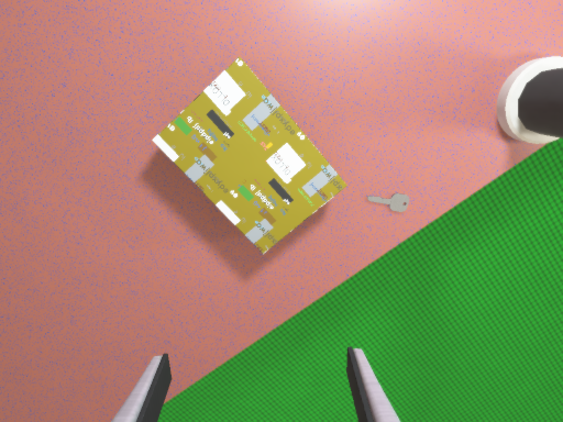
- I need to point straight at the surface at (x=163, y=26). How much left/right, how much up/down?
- 10.7 cm to the left, 15.7 cm up
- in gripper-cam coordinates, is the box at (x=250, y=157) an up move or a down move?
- Up
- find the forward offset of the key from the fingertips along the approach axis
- 30.2 cm
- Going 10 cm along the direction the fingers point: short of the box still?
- Yes
